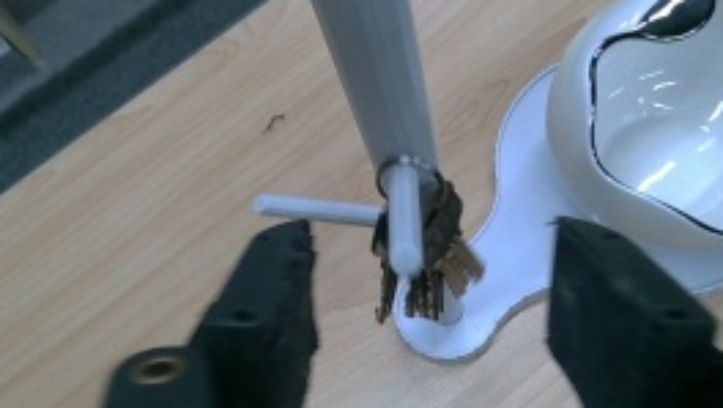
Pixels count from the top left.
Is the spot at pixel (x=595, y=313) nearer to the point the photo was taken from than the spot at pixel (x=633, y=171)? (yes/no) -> yes
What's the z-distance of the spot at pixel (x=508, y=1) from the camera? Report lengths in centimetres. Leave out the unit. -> 42.6
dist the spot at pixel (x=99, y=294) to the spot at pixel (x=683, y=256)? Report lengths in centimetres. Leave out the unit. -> 35.0
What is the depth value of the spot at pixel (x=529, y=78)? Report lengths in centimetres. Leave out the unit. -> 39.5
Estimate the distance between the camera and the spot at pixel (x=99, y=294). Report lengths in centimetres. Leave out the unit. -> 38.2
